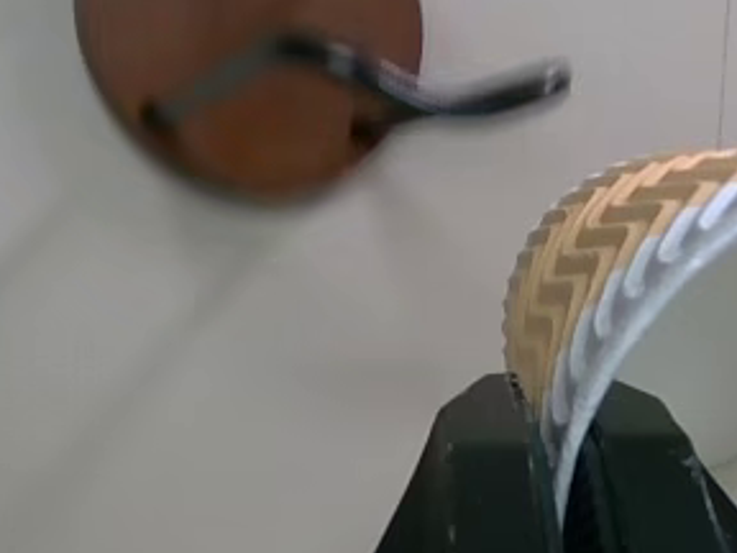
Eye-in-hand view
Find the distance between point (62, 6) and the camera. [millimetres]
approximately 289 mm

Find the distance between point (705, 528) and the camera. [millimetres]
approximately 65 mm

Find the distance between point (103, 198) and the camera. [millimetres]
approximately 293 mm

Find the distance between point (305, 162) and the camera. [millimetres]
approximately 316 mm

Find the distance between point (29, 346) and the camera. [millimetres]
approximately 282 mm

